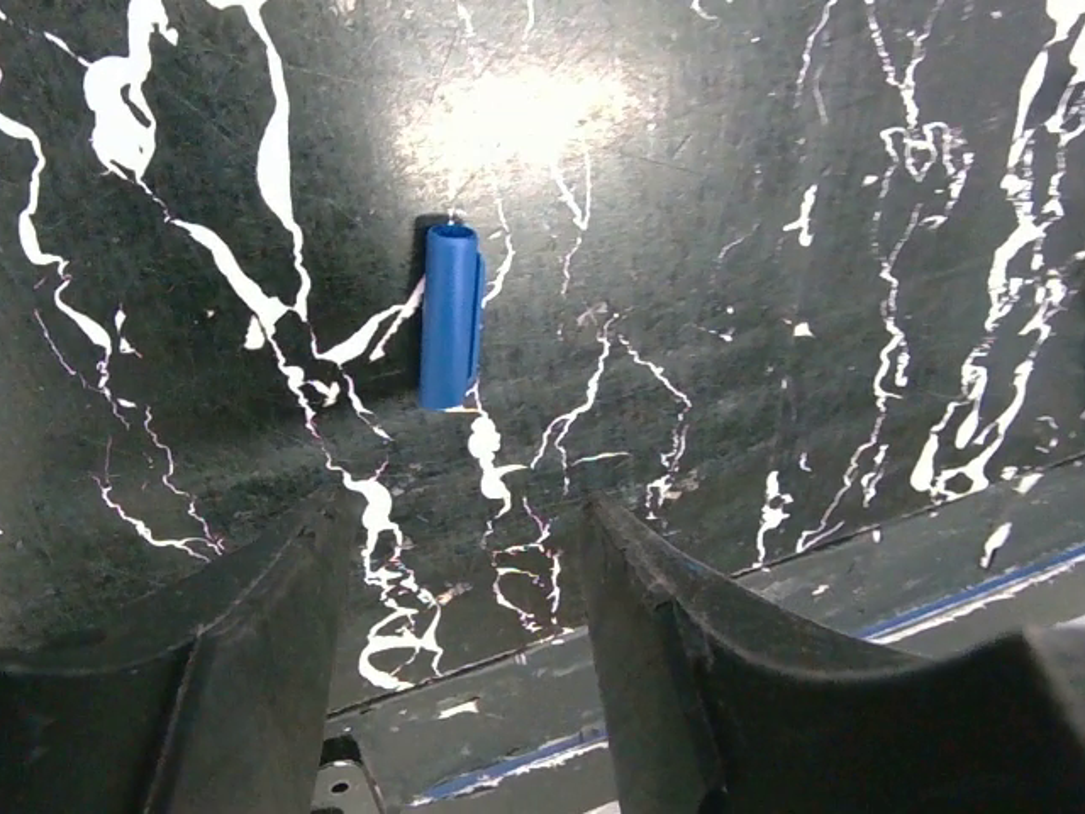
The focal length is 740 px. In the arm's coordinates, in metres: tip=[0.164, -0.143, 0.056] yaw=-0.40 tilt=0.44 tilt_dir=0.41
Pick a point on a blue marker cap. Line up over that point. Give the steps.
Blue marker cap: at (453, 258)
Going straight down, the gripper lands at: (411, 399)
Gap right in the image ≈ 0.008 m
Gap up in the image ≈ 0.040 m
Image right, in the arm's axes = (cos(yaw), sin(yaw)) = (cos(-0.40), sin(-0.40)) = (0.921, -0.389)
Image up, in the arm's axes = (-sin(yaw), cos(yaw)) = (0.389, 0.921)
Move = gap right × image right + gap up × image up = 0.008 × (0.921, -0.389) + 0.040 × (0.389, 0.921) = (0.023, 0.034) m
Goal = tip + move = (0.164, -0.143) + (0.023, 0.034) = (0.187, -0.109) m
Length of the move = √(0.023² + 0.034²) = 0.041 m
Already lined up (within 0.02 m)? 0.041 ≥ 0.02, so no
